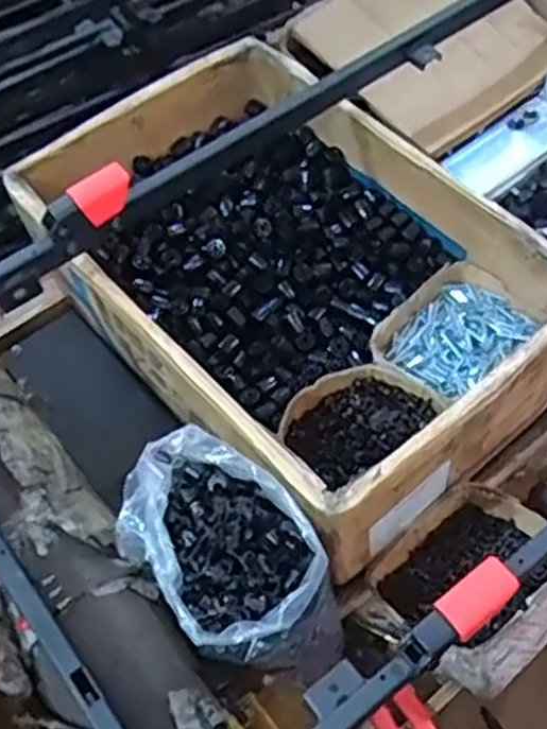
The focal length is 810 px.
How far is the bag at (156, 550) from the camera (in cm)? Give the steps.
Edge pixels: (144, 448), (325, 672)
Physical size ≈ 24.7 cm
Apparent size = sqrt((325 - 144)^2 + (672 - 448)^2) = 288 px
Depth = focal length * physical size / apparent size = 810 * 24.7 / 288 = 69.5 cm
